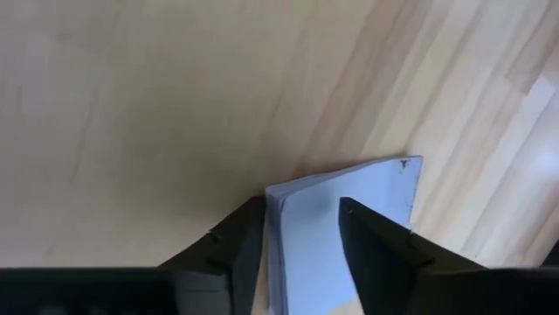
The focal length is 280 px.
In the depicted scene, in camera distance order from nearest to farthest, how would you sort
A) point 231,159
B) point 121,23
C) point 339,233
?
point 121,23 < point 231,159 < point 339,233

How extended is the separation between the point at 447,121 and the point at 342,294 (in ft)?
0.293

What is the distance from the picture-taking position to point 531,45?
12.0 cm

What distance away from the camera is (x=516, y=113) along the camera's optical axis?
13.3 cm

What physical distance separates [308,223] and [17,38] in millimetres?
93

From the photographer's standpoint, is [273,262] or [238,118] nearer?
[238,118]

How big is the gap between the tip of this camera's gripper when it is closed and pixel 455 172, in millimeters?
77

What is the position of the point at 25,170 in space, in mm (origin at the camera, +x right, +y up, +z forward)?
(-59, -3, 66)

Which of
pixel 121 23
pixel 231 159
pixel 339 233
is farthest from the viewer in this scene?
pixel 339 233

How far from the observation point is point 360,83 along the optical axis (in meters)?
0.094

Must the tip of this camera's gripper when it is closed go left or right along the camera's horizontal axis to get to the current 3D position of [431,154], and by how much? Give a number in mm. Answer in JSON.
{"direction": "right", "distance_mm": 55}

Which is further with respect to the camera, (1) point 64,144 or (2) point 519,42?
(2) point 519,42

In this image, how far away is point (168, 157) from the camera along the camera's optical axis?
0.078 m

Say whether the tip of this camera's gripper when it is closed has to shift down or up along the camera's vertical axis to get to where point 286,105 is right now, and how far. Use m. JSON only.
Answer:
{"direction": "up", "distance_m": 0.035}

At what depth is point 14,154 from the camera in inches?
2.52

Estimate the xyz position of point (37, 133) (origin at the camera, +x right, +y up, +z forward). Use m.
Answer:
(-0.055, 0.006, 0.064)

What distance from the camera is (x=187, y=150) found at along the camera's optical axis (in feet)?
0.260

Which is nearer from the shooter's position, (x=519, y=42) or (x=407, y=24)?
(x=407, y=24)

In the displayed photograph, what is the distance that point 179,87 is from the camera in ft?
0.238

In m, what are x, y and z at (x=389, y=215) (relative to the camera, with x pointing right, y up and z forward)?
(0.048, -0.024, 0.121)

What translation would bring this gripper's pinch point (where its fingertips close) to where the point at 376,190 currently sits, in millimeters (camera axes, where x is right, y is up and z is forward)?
(29, 6, 2)

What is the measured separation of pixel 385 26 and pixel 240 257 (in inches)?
3.22

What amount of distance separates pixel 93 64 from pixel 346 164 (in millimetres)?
81

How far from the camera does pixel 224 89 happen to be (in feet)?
0.254

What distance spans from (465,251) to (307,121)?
0.138 metres

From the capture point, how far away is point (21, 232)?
70mm

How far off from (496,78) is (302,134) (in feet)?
0.306
